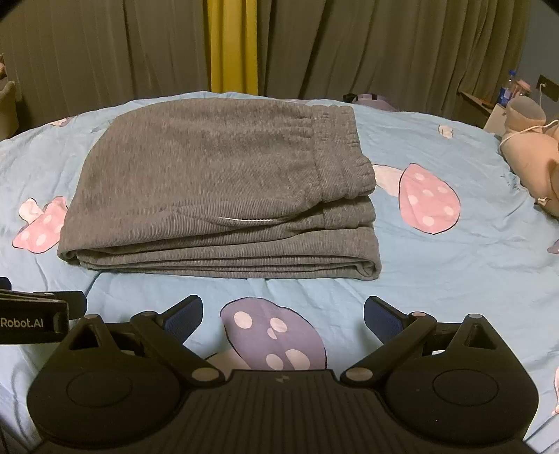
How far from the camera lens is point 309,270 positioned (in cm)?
22.3

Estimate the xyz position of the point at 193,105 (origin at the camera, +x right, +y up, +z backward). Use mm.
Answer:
(-111, 164, -286)

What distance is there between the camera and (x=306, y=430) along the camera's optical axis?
0.131ft

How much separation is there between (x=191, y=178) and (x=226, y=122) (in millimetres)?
85

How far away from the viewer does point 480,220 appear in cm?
28.7

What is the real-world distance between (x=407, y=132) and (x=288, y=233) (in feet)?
1.232

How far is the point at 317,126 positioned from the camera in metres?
0.258

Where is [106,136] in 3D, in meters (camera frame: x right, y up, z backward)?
(-0.215, 0.122, -0.249)

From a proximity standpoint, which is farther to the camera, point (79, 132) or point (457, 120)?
point (457, 120)

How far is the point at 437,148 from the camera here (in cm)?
40.1

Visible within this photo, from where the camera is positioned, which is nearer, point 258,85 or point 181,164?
point 181,164

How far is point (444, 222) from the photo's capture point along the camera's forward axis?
28.5 centimetres

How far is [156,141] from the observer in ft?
0.889

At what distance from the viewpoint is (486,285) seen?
0.223 m

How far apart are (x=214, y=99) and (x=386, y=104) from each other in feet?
3.473

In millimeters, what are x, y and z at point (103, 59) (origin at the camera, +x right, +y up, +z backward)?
(-883, 875, -829)

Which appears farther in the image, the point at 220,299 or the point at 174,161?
the point at 174,161

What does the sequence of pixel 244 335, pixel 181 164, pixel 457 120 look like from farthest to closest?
pixel 457 120 > pixel 181 164 > pixel 244 335

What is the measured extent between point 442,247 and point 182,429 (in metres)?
0.302

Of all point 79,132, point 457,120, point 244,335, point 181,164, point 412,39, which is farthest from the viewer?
point 457,120

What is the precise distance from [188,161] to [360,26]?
1113mm

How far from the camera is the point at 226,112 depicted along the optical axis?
28.3 centimetres
